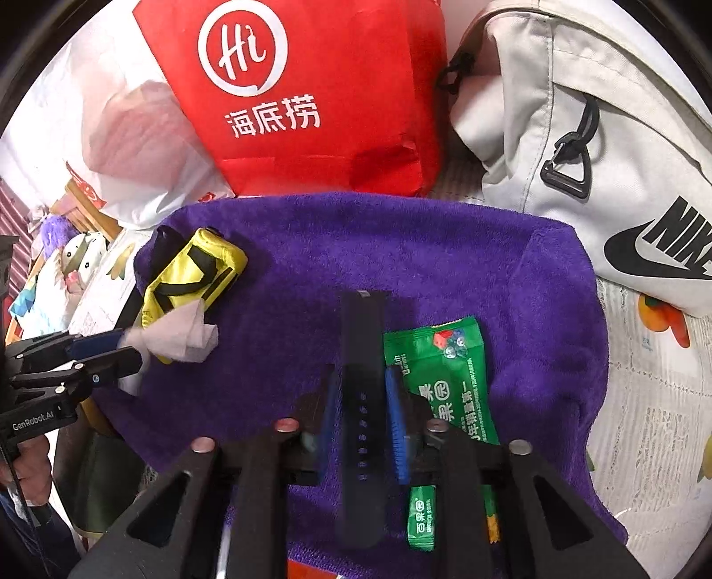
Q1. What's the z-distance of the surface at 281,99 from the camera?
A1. 5.8 in

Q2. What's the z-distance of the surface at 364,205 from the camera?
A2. 6.9 in

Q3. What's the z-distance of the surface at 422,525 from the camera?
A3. 3.8 in

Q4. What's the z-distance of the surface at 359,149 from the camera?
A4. 6.7 in

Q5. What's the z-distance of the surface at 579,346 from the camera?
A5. 4.0 in

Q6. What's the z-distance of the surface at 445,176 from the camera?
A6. 8.8 in

